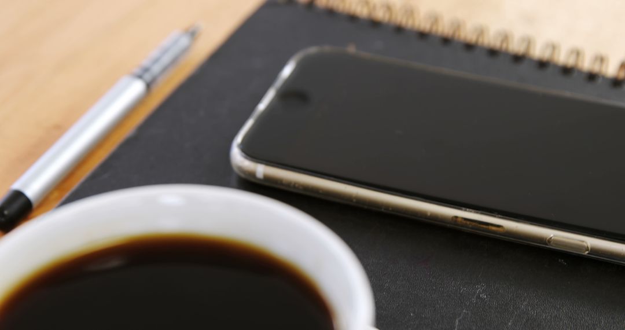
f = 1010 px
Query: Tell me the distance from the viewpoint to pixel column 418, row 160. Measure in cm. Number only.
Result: 27.4
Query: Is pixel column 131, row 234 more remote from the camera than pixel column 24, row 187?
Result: No
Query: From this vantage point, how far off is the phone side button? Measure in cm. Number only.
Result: 25.9
